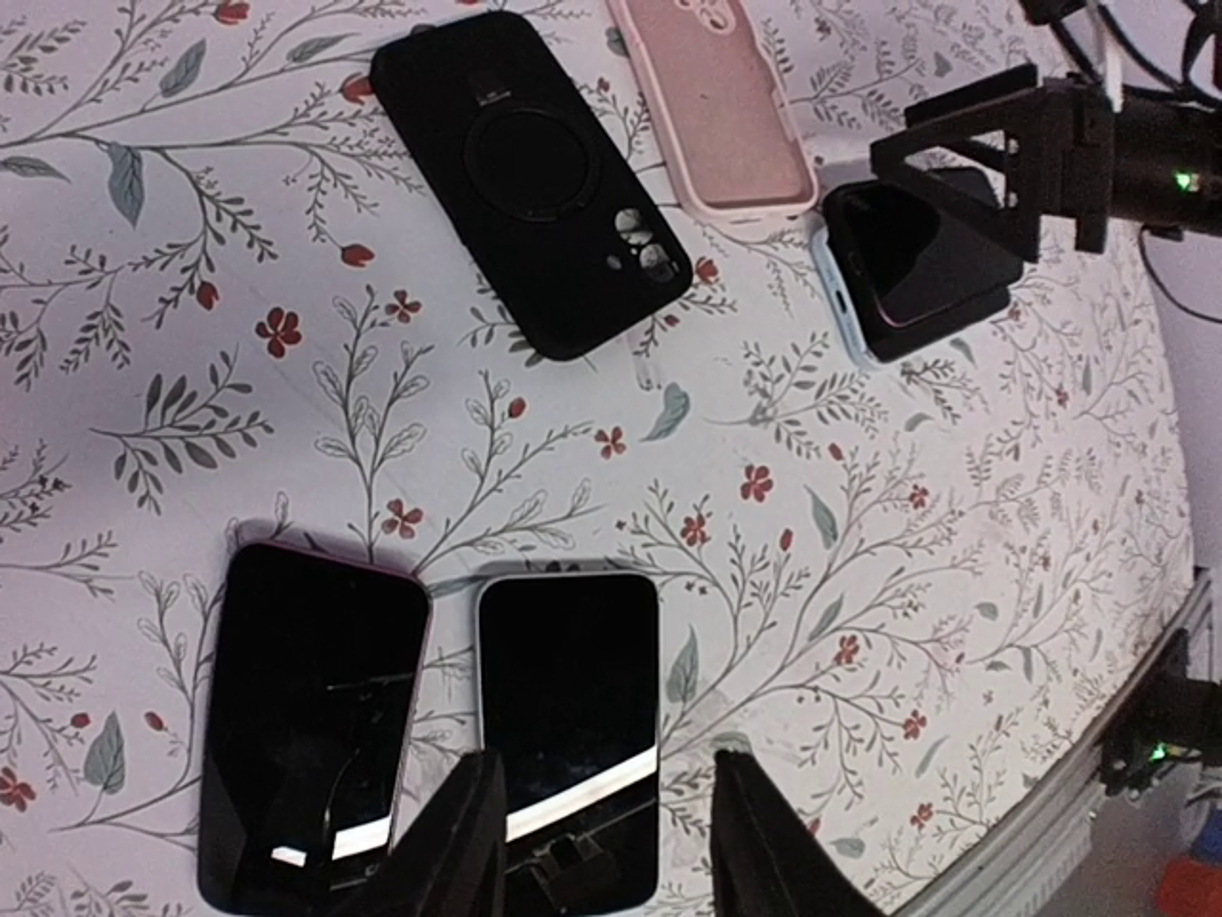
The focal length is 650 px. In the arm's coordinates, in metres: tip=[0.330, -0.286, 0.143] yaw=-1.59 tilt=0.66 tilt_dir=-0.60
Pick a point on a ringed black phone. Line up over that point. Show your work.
Ringed black phone: pixel (566, 650)
Going straight down, the gripper lands at: (456, 632)
Gap right in the picture: about 0.038 m
Gap up in the picture: about -0.007 m
Picture right, in the arm's axes = (cos(yaw), sin(yaw)) = (cos(-1.59), sin(-1.59)) = (-0.019, -1.000)
Picture up, in the arm's axes = (-sin(yaw), cos(yaw)) = (1.000, -0.019)
Move = gap right * picture right + gap up * picture up = 0.038 * (-0.019, -1.000) + (-0.007) * (1.000, -0.019) = (-0.008, -0.038) m
Target = tip + move = (0.330, -0.286) + (-0.008, -0.038) = (0.322, -0.324) m
Distance to move = sqrt((-0.008)^2 + (-0.038)^2) = 0.039 m
Lined up to begin with (within 0.02 m)? 0.039 >= 0.02, so no
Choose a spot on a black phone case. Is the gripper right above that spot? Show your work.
Black phone case: pixel (888, 342)
Going straight down, the gripper lands at: (456, 632)
Gap right in the picture: about 0.192 m
Gap up in the picture: about 0.120 m
Picture right, in the arm's axes = (cos(yaw), sin(yaw)) = (cos(-1.59), sin(-1.59)) = (-0.019, -1.000)
Picture up, in the arm's axes = (-sin(yaw), cos(yaw)) = (1.000, -0.019)
Move = gap right * picture right + gap up * picture up = 0.192 * (-0.019, -1.000) + 0.120 * (1.000, -0.019) = (0.116, -0.194) m
Target = tip + move = (0.330, -0.286) + (0.116, -0.194) = (0.446, -0.480) m
Distance to move = sqrt(0.116^2 + (-0.194)^2) = 0.226 m
Lined up (within 0.02 m)? 0.226 >= 0.02, so no
